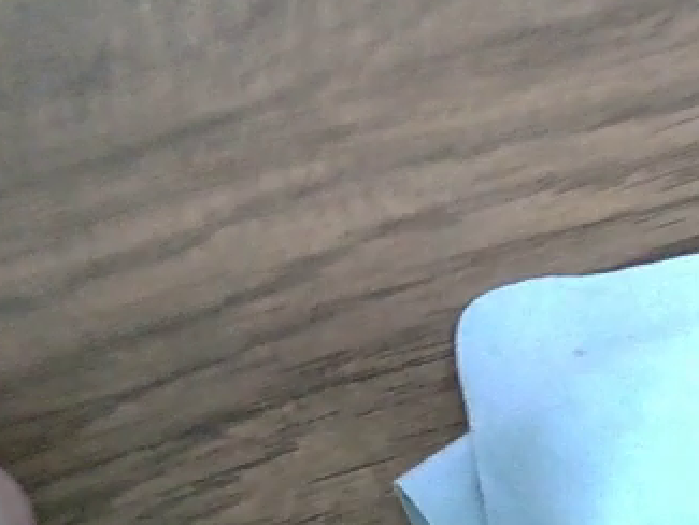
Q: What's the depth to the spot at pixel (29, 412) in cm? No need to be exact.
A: 14
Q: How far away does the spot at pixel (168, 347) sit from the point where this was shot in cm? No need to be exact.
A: 14
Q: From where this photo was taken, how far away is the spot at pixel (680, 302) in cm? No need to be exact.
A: 14
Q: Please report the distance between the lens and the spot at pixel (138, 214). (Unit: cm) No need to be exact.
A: 14
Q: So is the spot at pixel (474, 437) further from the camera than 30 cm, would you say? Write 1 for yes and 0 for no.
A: 0
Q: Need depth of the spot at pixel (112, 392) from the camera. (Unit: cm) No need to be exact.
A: 14
